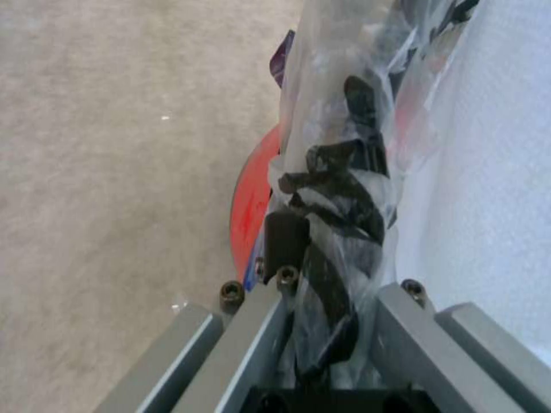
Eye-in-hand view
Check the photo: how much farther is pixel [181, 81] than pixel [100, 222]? Approximately 6.6 cm.
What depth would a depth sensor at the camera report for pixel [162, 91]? Approximately 39.4 cm.
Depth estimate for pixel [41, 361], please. Approximately 30.4 cm.
